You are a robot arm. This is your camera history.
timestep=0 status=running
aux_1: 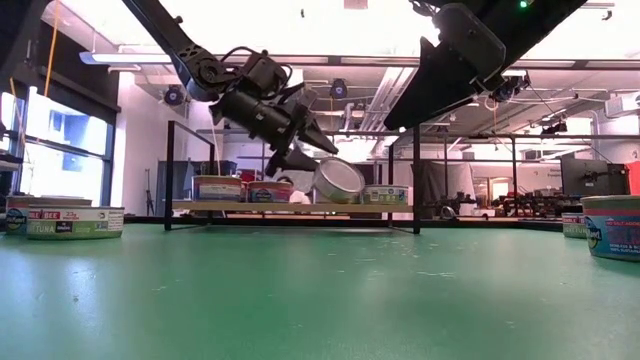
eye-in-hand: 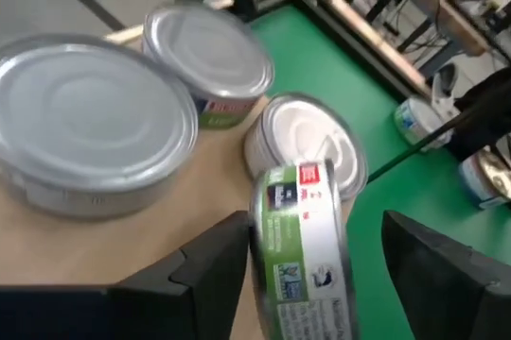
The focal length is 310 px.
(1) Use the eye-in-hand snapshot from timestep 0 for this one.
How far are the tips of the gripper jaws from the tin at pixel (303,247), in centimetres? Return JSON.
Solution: {"estimate_cm": 2.1}
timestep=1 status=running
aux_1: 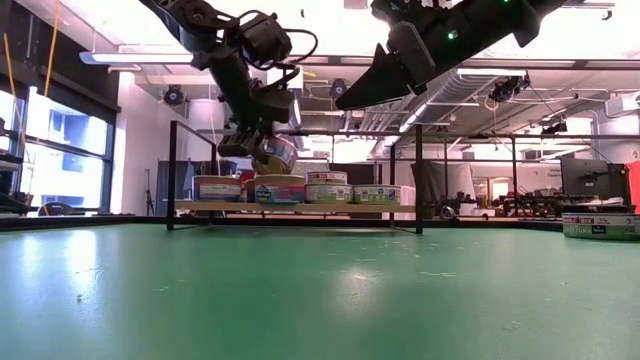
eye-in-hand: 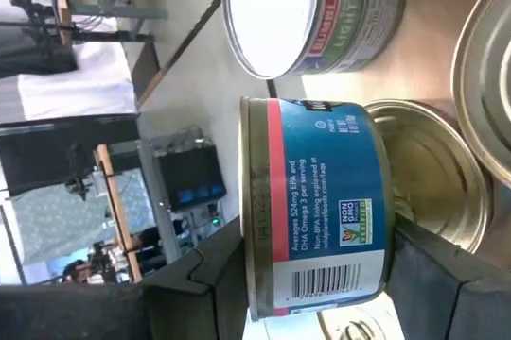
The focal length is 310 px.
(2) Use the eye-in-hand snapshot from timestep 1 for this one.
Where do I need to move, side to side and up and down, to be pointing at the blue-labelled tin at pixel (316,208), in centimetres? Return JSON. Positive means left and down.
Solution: {"left_cm": 0.3, "down_cm": -1.9}
